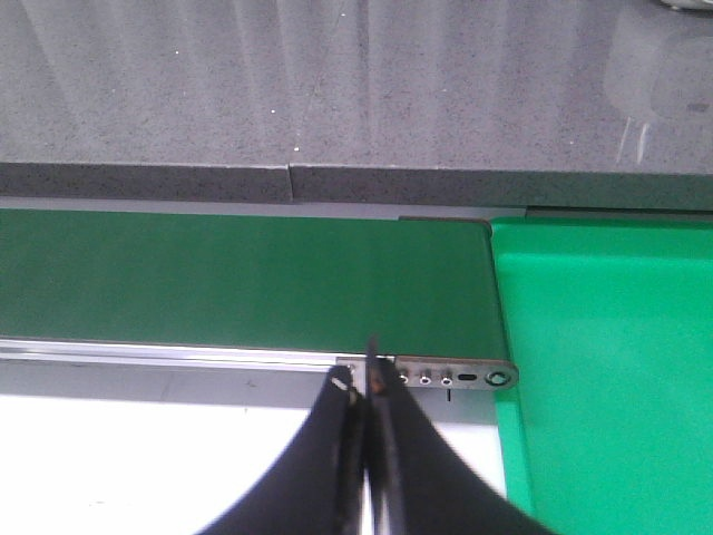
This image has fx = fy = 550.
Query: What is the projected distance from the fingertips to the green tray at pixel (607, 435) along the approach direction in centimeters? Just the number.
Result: 22.5
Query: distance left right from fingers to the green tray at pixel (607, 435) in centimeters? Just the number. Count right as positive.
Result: +17.5
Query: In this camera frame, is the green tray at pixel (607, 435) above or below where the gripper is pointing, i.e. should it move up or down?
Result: down
